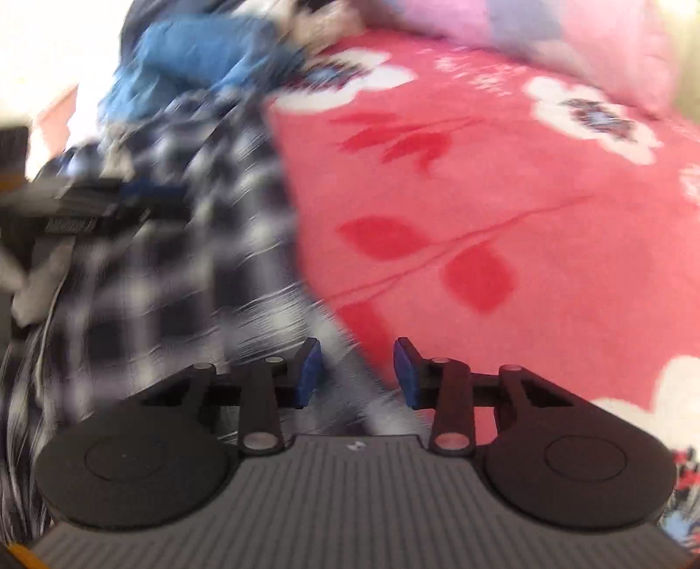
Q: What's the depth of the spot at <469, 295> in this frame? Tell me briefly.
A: About 7.4 inches from the camera.
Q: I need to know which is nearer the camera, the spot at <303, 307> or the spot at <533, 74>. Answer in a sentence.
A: The spot at <303, 307> is closer.
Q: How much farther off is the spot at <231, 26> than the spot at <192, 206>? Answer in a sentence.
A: The spot at <231, 26> is 2.9 inches farther back.
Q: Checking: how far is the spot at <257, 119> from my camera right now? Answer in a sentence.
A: It's roughly 11.2 inches from the lens.
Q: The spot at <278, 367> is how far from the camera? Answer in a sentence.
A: Its depth is about 3.8 inches.
